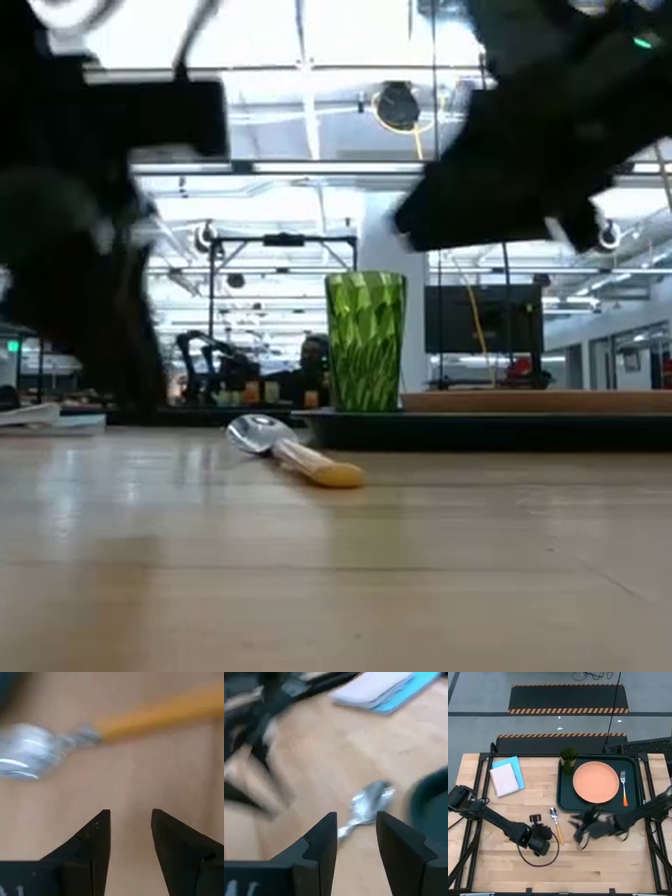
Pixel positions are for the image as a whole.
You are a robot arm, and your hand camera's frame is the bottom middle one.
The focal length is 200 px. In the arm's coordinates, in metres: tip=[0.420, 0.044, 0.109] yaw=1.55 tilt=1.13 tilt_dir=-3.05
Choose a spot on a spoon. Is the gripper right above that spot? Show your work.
Spoon: pixel (368, 806)
Where the gripper would land: (376, 887)
Error right in the image ≈ 0.002 m
Error up in the image ≈ 0.097 m
Image right, in the arm's axes = (cos(yaw), sin(yaw)) = (cos(1.55), sin(1.55)) = (0.021, 1.000)
Image up, in the arm's axes = (-sin(yaw), cos(yaw)) = (-1.000, 0.021)
Move = error right × image right + error up × image up = 0.002 × (0.021, 1.000) + 0.097 × (-1.000, 0.021) = (-0.097, 0.004) m
Target = tip + move = (0.420, 0.044) + (-0.097, 0.004) = (0.323, 0.048) m
Length of the move = √((-0.097)² + 0.004²) = 0.097 m
Lined up (within 0.02 m)? 0.097 ≥ 0.02, so no
